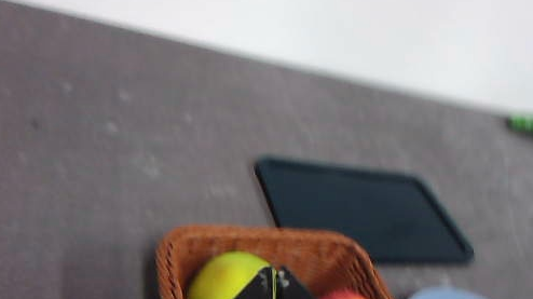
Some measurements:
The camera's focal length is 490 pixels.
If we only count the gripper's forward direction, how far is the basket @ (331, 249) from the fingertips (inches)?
Roughly 11.3 inches.
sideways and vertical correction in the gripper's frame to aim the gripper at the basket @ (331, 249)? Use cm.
5.3 centimetres to the right, then 14.4 centimetres down.
